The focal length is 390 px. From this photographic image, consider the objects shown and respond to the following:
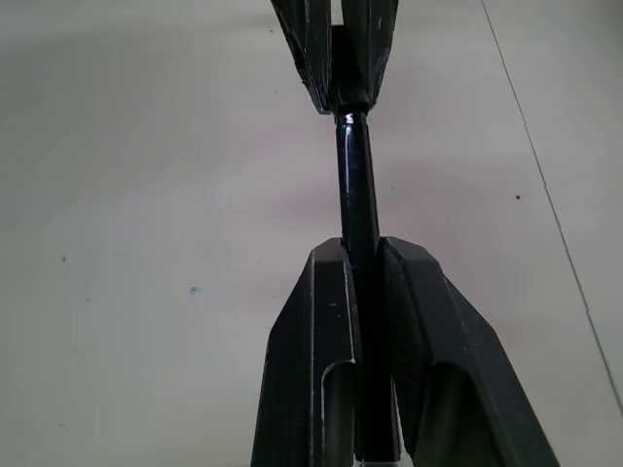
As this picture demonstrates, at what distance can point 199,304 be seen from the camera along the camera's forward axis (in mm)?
175

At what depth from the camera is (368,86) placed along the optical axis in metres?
0.10

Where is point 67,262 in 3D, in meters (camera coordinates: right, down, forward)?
(-0.107, 0.013, 0.171)

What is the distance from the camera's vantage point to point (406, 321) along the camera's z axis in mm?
68

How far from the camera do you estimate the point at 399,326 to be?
7.1 centimetres

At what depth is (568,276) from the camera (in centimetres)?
22.5

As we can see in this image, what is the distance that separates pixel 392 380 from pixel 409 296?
21 mm

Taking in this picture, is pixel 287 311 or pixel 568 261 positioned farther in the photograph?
pixel 568 261

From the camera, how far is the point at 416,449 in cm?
6.5

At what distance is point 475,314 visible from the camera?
0.218ft

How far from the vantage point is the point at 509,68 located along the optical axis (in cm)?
27.9

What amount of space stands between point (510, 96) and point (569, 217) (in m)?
0.09

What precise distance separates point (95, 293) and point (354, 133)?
13.6 centimetres

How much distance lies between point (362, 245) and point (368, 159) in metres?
0.03

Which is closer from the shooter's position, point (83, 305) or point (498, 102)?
point (83, 305)

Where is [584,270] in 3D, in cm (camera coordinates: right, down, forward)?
(16.7, 2.3, 22.8)

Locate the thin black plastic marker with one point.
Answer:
(359, 196)

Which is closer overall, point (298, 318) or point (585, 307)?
point (298, 318)
